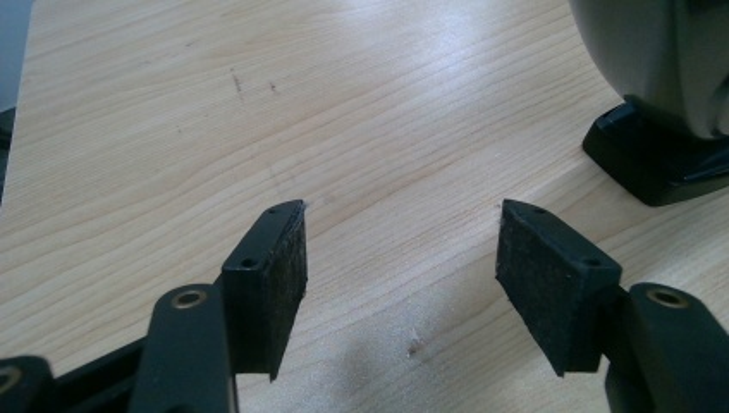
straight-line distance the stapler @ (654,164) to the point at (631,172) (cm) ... 0.8
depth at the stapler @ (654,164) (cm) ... 15.2
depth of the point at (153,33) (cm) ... 30.2
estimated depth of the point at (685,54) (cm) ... 8.3
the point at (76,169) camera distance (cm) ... 22.1
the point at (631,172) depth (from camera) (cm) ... 15.8
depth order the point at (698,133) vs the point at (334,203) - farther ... point at (334,203)
